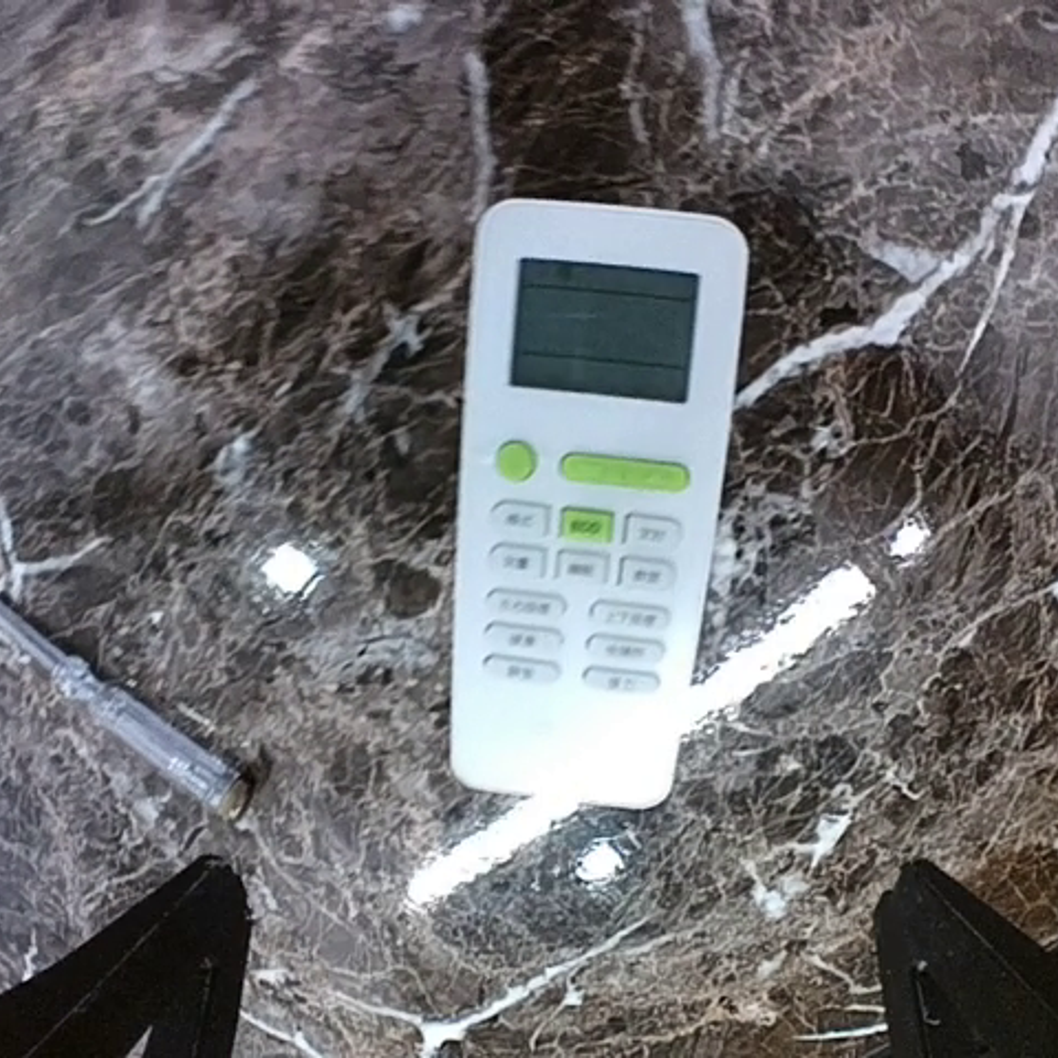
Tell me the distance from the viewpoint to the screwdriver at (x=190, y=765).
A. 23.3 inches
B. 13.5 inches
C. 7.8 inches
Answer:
C
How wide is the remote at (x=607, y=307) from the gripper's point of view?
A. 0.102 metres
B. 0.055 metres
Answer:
B
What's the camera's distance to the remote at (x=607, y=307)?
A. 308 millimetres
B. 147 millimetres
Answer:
B
